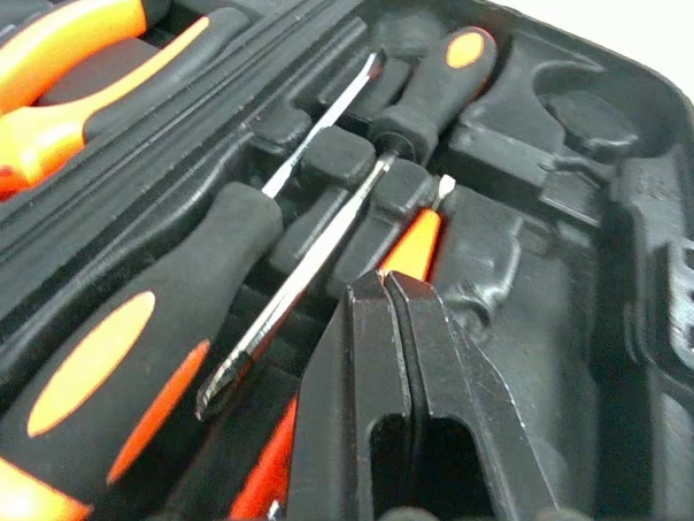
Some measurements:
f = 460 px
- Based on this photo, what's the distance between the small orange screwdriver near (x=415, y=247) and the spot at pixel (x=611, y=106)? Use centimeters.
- Approx. 13.0 cm
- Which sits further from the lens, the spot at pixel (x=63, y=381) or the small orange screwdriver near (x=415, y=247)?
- The small orange screwdriver near (x=415, y=247)
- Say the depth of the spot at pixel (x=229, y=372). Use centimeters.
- Approx. 9.9 cm
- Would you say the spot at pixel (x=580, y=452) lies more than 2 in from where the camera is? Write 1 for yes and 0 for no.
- 1
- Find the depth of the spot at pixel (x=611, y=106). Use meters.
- Approx. 0.184 m
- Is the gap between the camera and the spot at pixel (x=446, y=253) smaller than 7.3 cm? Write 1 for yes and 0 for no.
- 0
